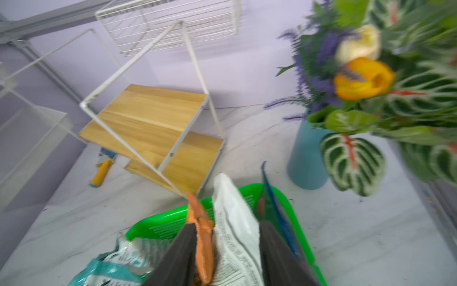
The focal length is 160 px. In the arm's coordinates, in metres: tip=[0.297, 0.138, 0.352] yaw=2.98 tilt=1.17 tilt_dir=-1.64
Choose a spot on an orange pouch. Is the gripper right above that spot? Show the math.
Orange pouch: at (203, 237)
Spot straight below the gripper: (248, 255)
Gap right in the picture ≈ -0.082 m
Gap up in the picture ≈ 0.033 m
Picture right, in the arm's axes = (cos(yaw), sin(yaw)) = (cos(2.98), sin(2.98)) = (-0.987, 0.161)
Picture up, in the arm's axes = (-sin(yaw), cos(yaw)) = (-0.161, -0.987)
Move = gap right * picture right + gap up * picture up = -0.082 * (-0.987, 0.161) + 0.033 * (-0.161, -0.987) = (0.076, -0.046) m
Goal = tip + move = (0.297, 0.138) + (0.076, -0.046) = (0.373, 0.092) m
Length of the move = sqrt(0.076^2 + (-0.046)^2) = 0.089 m
Lined up (within 0.02 m)? 0.089 >= 0.02, so no
